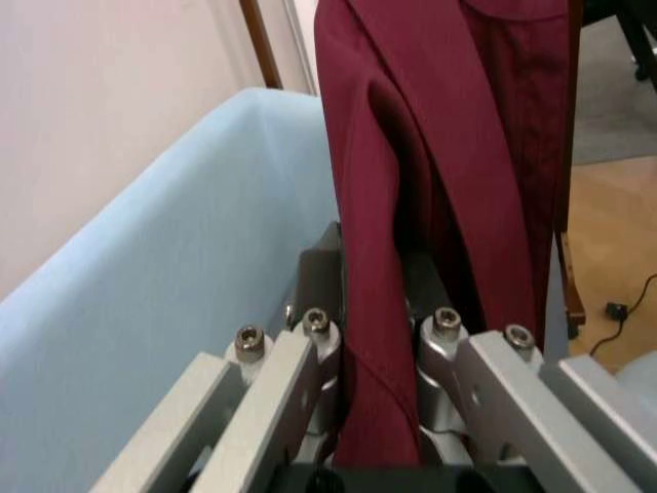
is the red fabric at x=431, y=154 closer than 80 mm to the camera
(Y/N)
N
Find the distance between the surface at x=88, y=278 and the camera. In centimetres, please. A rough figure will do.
Roughly 53 cm
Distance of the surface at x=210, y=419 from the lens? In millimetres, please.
Roughly 75 mm
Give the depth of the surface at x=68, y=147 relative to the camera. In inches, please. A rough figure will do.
Roughly 25 in
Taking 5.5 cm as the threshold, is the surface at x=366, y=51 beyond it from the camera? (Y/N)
Y
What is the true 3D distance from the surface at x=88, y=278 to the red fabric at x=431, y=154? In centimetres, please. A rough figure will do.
Roughly 58 cm
